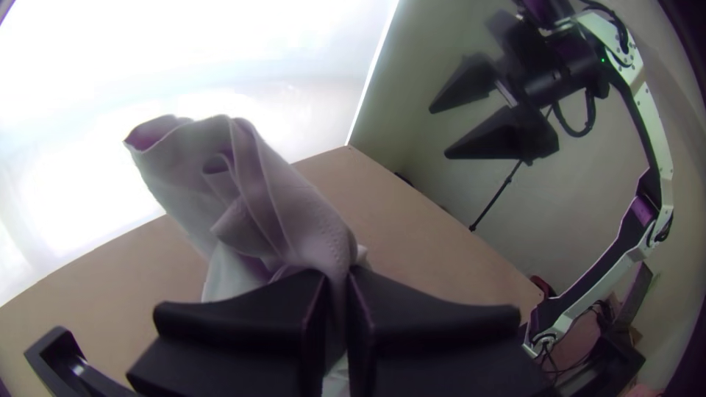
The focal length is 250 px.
point column 211, row 33 range from camera: 419 mm
measured distance point column 509, row 179 to point column 440, row 191: 890 mm
estimated depth of point column 440, row 191: 1902 mm
